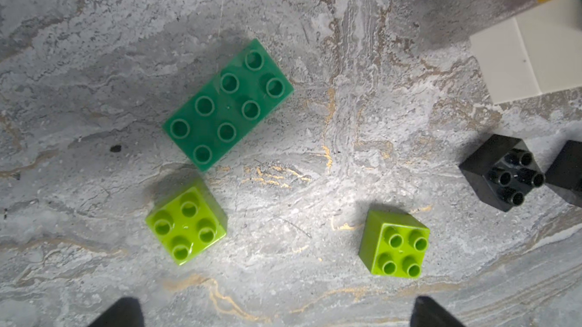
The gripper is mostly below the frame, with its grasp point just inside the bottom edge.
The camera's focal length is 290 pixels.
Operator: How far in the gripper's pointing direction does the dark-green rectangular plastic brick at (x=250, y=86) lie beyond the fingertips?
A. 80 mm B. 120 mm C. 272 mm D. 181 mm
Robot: A. 80 mm
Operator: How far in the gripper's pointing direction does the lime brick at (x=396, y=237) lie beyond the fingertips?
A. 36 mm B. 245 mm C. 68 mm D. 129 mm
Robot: C. 68 mm
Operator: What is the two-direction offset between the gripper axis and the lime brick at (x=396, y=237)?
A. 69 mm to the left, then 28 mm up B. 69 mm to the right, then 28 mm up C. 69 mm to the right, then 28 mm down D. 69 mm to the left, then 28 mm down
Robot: C. 69 mm to the right, then 28 mm down
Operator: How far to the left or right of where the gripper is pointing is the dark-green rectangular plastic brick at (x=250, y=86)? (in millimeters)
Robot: 14 mm to the left
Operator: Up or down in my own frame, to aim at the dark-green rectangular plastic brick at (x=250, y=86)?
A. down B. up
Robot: B. up
